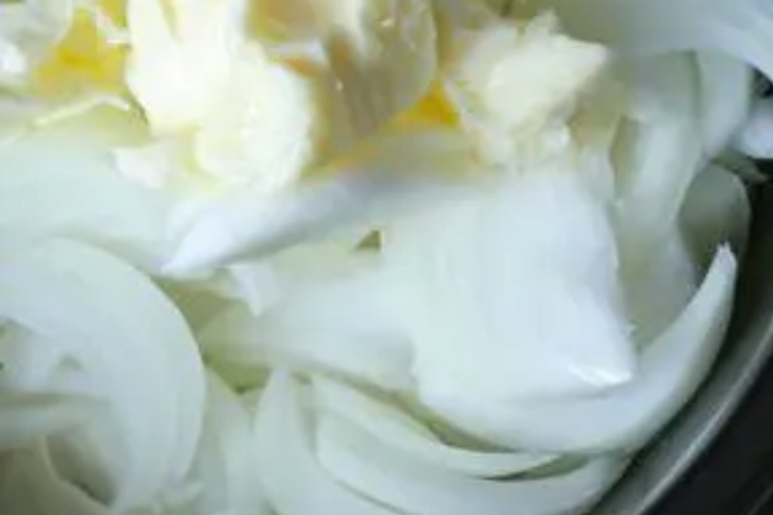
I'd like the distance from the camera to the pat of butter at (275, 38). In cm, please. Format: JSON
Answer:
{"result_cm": 53.3}
